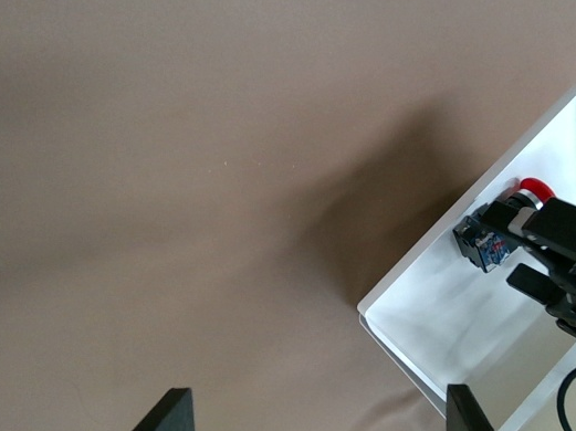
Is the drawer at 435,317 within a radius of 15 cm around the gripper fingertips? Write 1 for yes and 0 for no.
0
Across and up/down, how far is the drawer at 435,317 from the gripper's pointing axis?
right 8.6 cm, then down 3.2 cm
